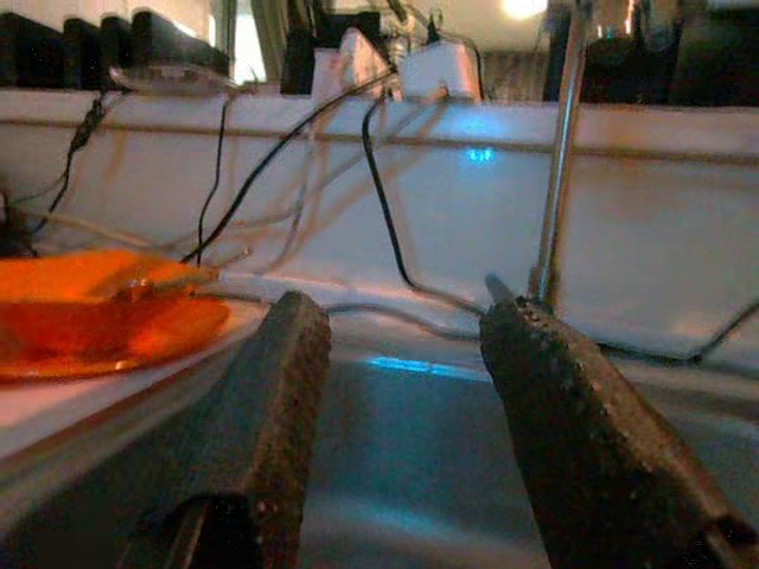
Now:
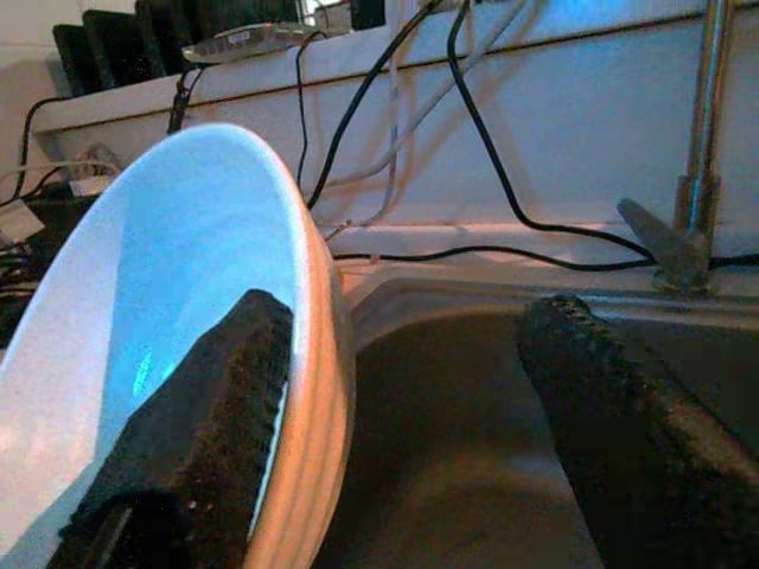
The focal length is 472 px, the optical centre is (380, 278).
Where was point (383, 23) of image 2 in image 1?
[308, 96]
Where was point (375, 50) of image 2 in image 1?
[297, 116]
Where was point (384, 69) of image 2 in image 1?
[304, 134]
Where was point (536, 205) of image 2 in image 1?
[419, 273]
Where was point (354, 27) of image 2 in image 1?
[281, 93]
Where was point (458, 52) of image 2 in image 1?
[370, 133]
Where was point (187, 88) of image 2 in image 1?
[104, 107]
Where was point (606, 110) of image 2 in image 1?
[481, 206]
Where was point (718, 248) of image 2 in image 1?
hidden
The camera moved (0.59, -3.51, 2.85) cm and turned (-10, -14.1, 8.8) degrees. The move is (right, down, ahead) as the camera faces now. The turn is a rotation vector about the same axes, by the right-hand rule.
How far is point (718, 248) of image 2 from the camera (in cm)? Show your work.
Same point in image 1: hidden, so can't triangulate
Depth ≈ 39.6 cm
